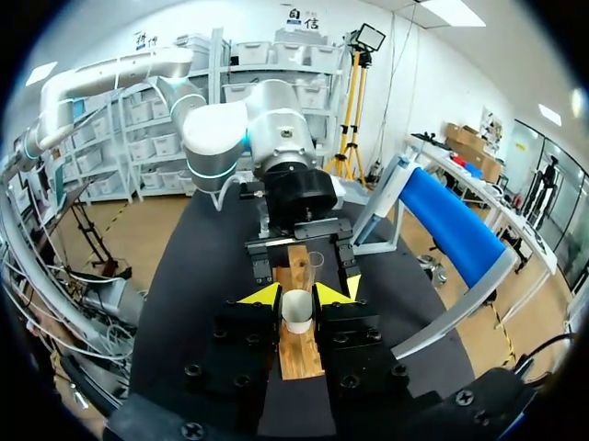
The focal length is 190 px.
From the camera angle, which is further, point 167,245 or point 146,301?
point 167,245

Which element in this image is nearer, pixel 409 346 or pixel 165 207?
pixel 409 346

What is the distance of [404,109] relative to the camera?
2.135 metres

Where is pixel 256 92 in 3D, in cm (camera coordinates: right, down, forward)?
(-7.3, -21.2, 28.1)

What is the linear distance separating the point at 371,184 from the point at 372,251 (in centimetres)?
227.5

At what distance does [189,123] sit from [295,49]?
5.511 ft

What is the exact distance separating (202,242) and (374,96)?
251.7cm

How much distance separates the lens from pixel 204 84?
5.209 ft

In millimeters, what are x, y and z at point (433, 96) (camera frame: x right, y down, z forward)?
(2053, -1793, 1993)

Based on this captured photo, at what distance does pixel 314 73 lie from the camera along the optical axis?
5.469ft

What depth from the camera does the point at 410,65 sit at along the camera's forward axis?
172.8 cm

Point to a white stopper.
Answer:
[296,315]

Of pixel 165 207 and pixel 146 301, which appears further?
pixel 165 207

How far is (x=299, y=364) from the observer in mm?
249

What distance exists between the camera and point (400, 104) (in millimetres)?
2088

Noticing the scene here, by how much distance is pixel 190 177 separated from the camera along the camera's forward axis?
1782 mm

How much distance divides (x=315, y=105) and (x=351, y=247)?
1.669 meters

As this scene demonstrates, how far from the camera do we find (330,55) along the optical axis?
4.231 ft
